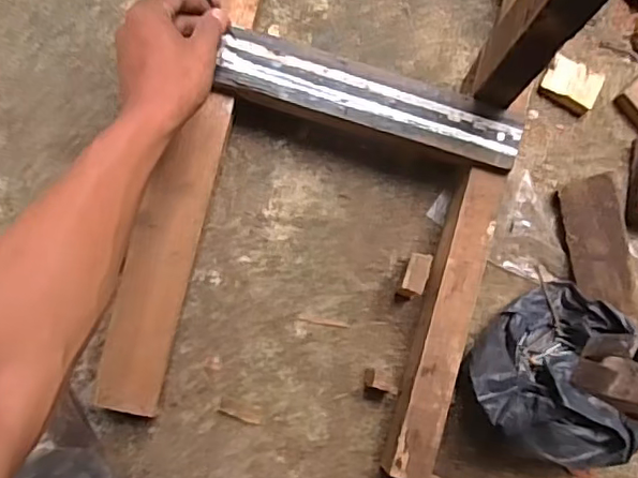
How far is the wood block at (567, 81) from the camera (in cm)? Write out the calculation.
Endpoints: (545, 71), (597, 99)
Real span: about 6.2 cm
Span in pixels = sqrt((597 - 545)^2 + (99 - 71)^2) = 59 px
Focal length: about 610 px
Depth = focal length * real span / span in pixels = 610 * 6.2 / 59 = 64.1 cm
